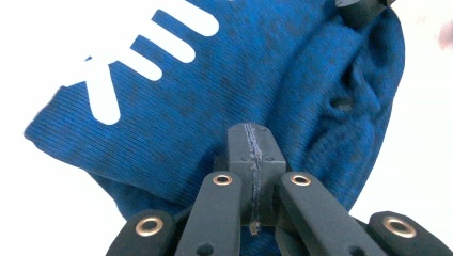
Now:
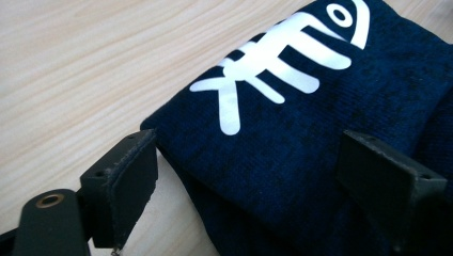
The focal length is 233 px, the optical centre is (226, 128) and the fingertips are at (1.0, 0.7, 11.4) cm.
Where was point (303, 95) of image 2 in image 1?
[180, 66]
